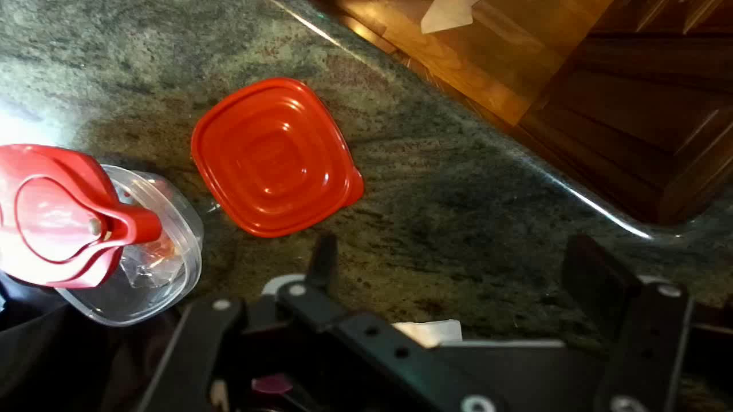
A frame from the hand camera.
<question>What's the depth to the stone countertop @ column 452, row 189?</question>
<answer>0.445 metres</answer>
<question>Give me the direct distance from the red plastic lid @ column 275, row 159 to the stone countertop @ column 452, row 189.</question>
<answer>0.192 metres</answer>
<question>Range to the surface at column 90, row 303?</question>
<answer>0.444 metres</answer>
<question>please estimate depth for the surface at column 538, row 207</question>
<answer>0.443 metres</answer>
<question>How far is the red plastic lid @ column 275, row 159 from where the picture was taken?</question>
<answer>0.450 metres</answer>
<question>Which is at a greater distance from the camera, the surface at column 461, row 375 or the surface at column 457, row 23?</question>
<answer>the surface at column 457, row 23</answer>
